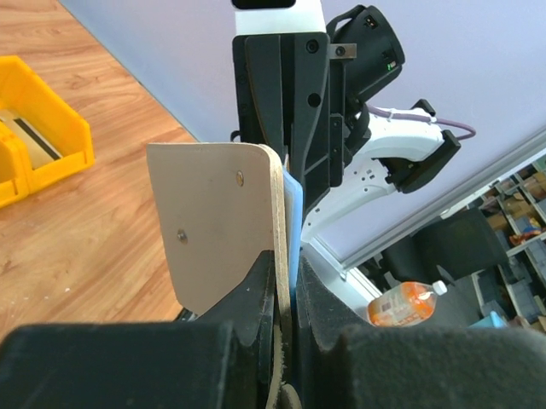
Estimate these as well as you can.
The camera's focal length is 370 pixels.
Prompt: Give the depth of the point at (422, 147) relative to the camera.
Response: That's 49.2 cm.

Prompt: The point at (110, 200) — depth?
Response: 61.3 cm, roughly.

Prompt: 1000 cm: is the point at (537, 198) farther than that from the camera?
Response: no

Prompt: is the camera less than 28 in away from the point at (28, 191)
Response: yes

